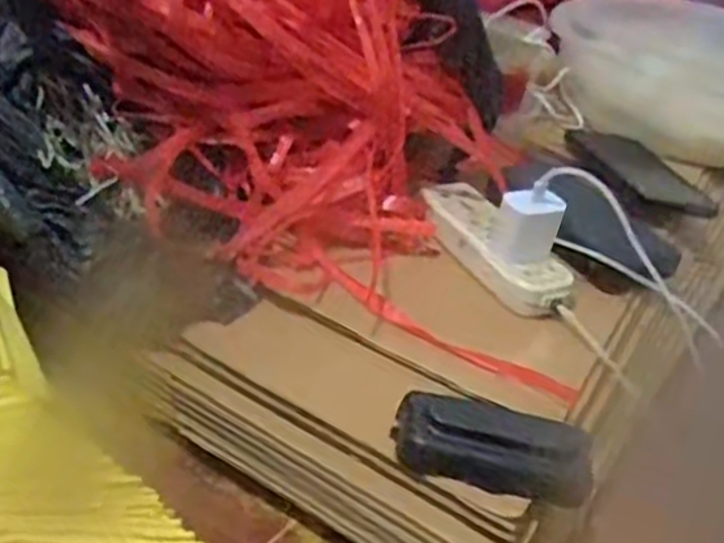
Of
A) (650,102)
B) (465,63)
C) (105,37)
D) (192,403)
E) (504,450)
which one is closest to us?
(504,450)

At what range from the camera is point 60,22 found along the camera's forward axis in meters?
0.60

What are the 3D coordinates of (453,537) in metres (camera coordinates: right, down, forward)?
(0.049, 0.143, 0.478)

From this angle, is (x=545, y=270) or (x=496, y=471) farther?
(x=545, y=270)

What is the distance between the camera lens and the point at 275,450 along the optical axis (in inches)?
20.18

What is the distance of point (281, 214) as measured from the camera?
24.86 inches

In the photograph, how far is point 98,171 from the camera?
0.58 m

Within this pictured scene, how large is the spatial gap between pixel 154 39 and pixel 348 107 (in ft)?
0.47

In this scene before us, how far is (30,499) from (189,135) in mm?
330

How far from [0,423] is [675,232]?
605mm

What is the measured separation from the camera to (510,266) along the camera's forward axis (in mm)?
627

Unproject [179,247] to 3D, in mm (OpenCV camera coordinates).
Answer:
(-121, -16, 579)

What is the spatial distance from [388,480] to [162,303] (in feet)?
0.59

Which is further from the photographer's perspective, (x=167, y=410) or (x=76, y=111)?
(x=76, y=111)

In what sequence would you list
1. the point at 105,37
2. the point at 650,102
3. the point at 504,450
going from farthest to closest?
the point at 650,102 > the point at 105,37 > the point at 504,450

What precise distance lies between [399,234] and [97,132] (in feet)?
0.76

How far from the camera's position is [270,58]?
23.73 inches

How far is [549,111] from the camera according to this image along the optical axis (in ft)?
2.91

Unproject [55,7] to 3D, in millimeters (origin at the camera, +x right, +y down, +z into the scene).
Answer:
(-214, -185, 605)

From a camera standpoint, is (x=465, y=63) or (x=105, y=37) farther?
(x=465, y=63)

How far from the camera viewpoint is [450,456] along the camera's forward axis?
481 mm

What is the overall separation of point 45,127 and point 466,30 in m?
0.33

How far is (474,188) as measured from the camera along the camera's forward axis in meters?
0.70
